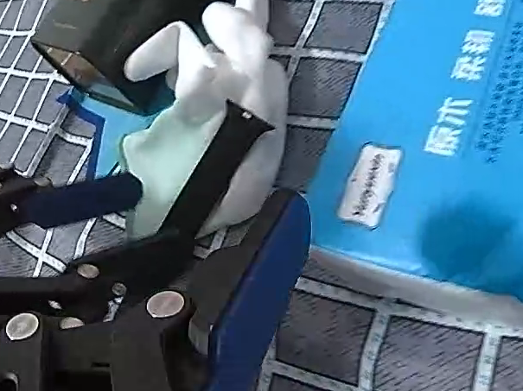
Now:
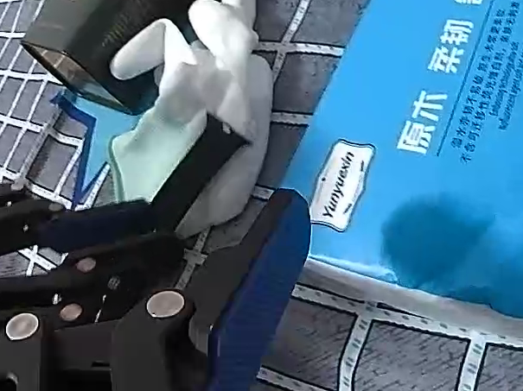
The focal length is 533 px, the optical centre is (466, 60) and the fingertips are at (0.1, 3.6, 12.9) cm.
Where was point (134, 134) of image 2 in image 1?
[147, 134]
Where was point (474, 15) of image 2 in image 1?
[494, 25]
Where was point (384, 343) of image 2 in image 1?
[403, 337]
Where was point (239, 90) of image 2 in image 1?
[257, 93]
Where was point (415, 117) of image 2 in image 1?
[441, 122]
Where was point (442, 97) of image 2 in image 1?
[467, 102]
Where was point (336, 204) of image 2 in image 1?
[367, 204]
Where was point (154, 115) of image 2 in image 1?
[171, 116]
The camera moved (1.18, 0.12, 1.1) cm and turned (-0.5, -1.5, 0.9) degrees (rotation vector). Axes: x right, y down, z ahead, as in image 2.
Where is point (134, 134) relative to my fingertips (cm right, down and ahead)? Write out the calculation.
In image 1: (147, 134)
Lens distortion: too large to triangulate
Depth by eye ≈ 23.0 cm
Right of the camera ≈ -16.8 cm
Down from the camera ≈ 3.7 cm
Offset = (right, down, depth) − fingertips = (-16.8, 3.7, 23.0) − (0.1, 3.6, 12.9) = (-16.9, 0.1, 10.1) cm
Between the fingers? no
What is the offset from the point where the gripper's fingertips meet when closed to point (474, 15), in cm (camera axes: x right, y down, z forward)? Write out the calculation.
In image 1: (494, 25)
Lens distortion: small
Corrected for the turn = (494, 25) rotated by (0.5, 1.5, -0.9) degrees = (507, 20)
Parallax in x = 507 − 474 = 33 px
Pixels from centre = 507 − 466 = 41 px
Depth = (focal length × move right − pixels from centre × move ahead) ÷ parallax = (533 × 1.18 − 41 × 1.1) ÷ 33 = (628.94 − 45.1) ÷ 33 = 583.84 ÷ 33 = 17.7 cm
Right of the camera = (x − centre x) × depth ÷ focal length = (474 − 466) × 17.7 ÷ 533 = 0.3 cm
Down from the camera = (y − centre y) × depth ÷ focal length = (15 − 60) × 17.7 ÷ 533 = -1.5 cm
Offset = (right, down, depth) − fingertips = (0.3, -1.5, 17.7) − (0.1, 3.6, 12.9) = (0.2, -5.1, 4.8) cm
Between the fingers? no
